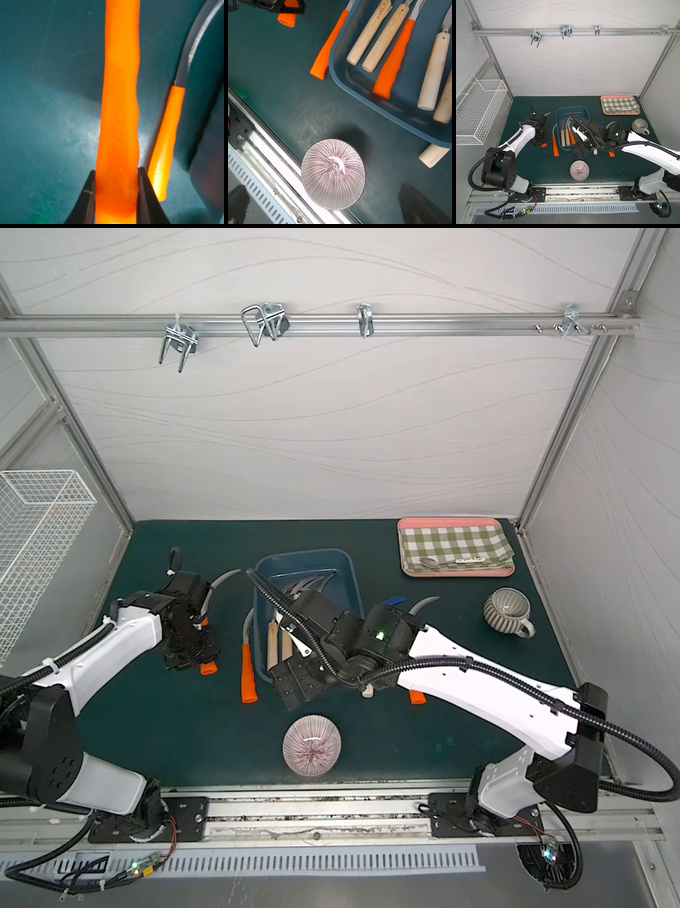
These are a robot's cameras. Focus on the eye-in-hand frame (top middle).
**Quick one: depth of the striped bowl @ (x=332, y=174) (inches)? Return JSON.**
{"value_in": 12.1}

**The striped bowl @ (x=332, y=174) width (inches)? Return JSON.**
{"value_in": 4.5}

